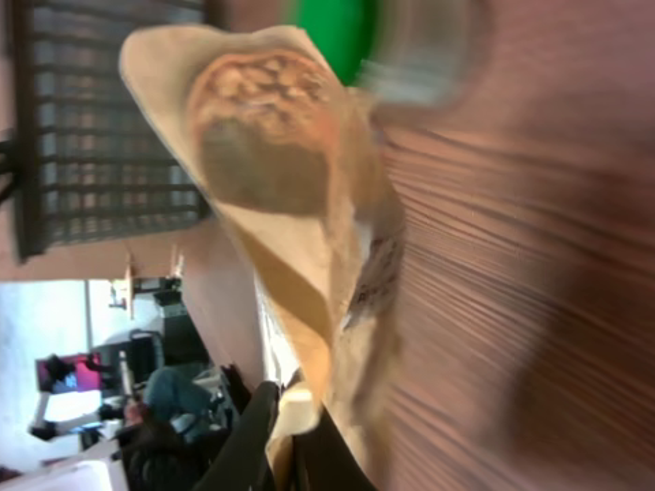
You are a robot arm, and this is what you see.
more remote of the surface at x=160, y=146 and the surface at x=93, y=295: the surface at x=93, y=295
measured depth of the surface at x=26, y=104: 48.9 cm
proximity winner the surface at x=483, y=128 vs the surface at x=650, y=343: the surface at x=650, y=343
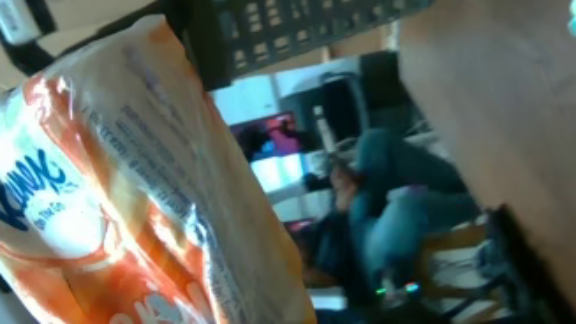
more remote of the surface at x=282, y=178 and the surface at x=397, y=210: the surface at x=282, y=178
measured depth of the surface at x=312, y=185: 263.0 cm
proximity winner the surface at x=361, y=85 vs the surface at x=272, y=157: the surface at x=272, y=157
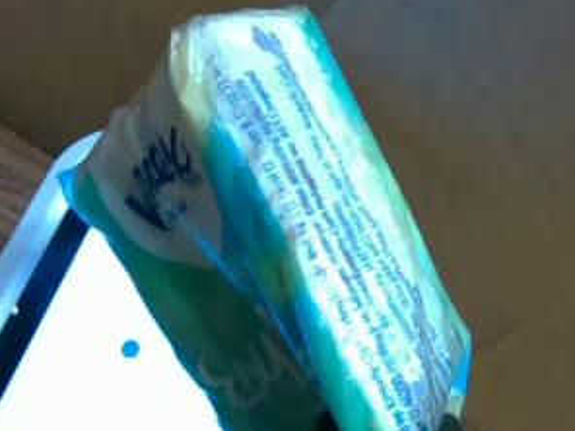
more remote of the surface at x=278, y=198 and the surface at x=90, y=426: the surface at x=90, y=426
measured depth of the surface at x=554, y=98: 19.5 cm
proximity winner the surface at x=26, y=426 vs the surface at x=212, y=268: the surface at x=212, y=268
